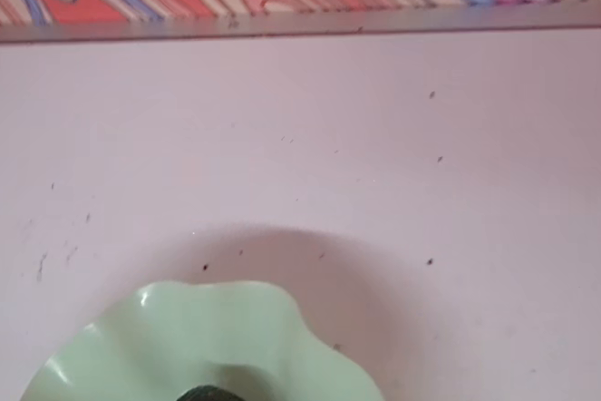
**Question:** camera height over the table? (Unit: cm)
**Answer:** 36.0

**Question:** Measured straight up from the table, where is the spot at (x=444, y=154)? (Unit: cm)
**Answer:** 0.0

